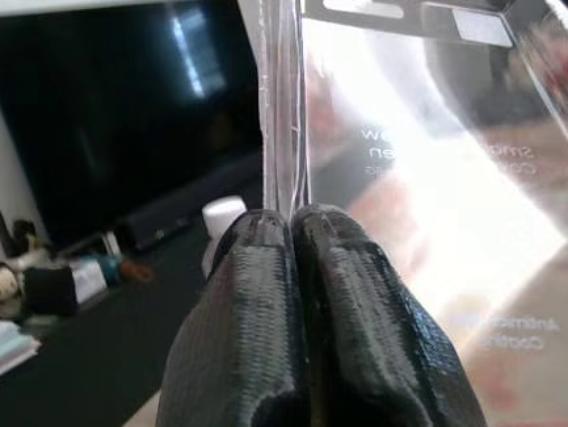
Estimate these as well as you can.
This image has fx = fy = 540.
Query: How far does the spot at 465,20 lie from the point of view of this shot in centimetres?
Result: 16.8
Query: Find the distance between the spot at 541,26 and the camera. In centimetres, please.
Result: 16.6
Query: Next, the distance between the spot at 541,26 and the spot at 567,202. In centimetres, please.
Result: 5.9
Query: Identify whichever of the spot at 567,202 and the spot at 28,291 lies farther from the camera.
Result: spot at 28,291
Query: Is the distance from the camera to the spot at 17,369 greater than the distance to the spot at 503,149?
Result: yes
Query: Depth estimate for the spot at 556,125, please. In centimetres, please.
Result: 16.0
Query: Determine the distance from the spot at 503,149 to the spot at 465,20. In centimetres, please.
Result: 4.5
